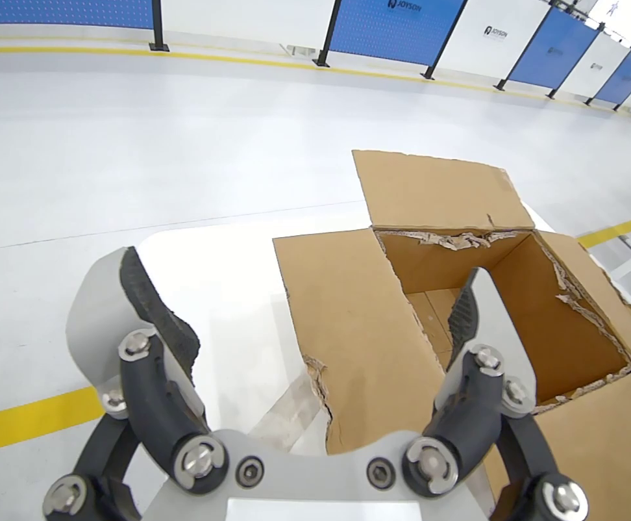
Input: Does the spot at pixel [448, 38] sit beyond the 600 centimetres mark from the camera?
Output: no
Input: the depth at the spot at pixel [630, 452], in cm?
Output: Relative to the camera, the spot at pixel [630, 452] sits at a depth of 27.8 centimetres.
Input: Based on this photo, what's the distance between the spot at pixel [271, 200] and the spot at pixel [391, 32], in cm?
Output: The 3D distance between the spot at pixel [271, 200] and the spot at pixel [391, 32] comes to 251.6 centimetres.
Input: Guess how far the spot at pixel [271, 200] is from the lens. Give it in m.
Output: The spot at pixel [271, 200] is at a depth of 1.561 metres.
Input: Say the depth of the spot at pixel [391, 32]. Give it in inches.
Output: The spot at pixel [391, 32] appears at a camera distance of 114.2 inches.
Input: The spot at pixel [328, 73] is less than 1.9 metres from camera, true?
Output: no
